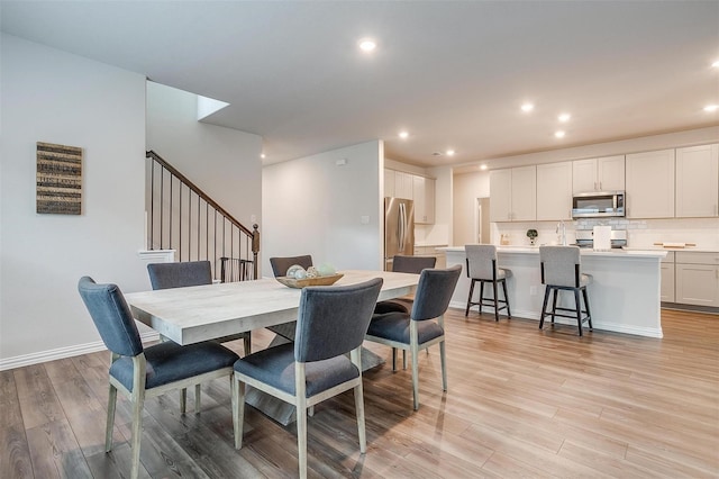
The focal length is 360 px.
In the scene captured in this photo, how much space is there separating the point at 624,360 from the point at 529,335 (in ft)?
2.84

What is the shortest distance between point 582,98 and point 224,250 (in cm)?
483

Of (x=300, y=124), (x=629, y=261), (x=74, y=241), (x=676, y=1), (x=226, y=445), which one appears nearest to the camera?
(x=226, y=445)

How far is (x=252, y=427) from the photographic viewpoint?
6.59ft

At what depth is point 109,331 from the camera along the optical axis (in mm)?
1573

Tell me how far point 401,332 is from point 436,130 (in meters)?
3.66

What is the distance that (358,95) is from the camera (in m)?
3.88

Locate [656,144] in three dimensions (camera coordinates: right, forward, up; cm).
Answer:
(439, 528, 140)

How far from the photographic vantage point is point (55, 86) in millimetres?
3090

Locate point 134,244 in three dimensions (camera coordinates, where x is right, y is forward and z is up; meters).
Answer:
(-2.22, 3.52, -0.05)

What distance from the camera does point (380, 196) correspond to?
18.6 feet

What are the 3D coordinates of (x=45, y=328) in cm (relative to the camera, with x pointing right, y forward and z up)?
(-269, 306, -76)

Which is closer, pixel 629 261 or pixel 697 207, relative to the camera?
pixel 629 261

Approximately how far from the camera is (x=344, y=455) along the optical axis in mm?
1747

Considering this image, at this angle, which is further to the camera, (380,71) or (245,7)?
(380,71)

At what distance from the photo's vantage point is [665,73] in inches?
131

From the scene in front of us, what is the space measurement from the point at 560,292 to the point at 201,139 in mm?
5109

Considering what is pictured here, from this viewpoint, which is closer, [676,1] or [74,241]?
[676,1]

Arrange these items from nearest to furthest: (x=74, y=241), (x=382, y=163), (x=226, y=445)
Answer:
(x=226, y=445) → (x=74, y=241) → (x=382, y=163)

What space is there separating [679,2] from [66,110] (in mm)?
4753

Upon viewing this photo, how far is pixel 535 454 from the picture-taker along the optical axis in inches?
69.4

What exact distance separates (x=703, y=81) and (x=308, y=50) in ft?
12.6

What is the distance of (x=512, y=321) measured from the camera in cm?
444
